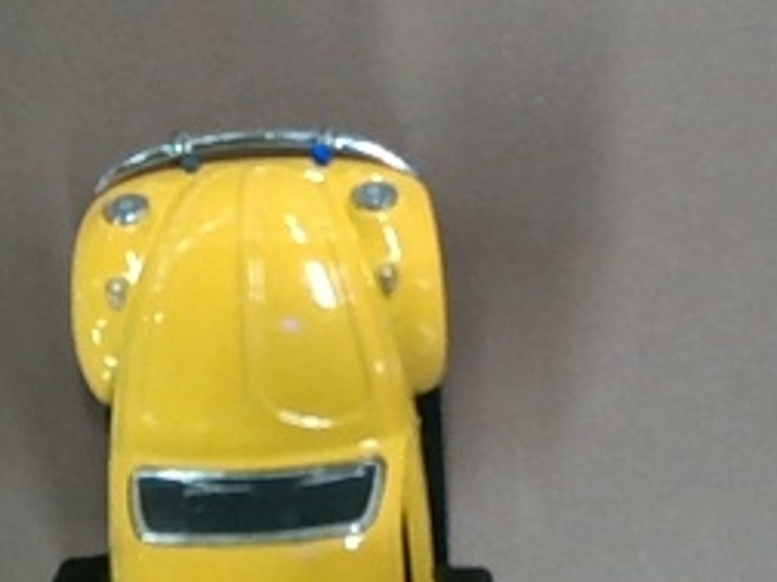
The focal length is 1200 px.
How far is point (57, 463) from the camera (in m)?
0.165
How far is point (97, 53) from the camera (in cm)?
15.8
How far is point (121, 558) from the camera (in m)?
0.132
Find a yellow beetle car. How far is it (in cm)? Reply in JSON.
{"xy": [254, 269], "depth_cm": 13.4}
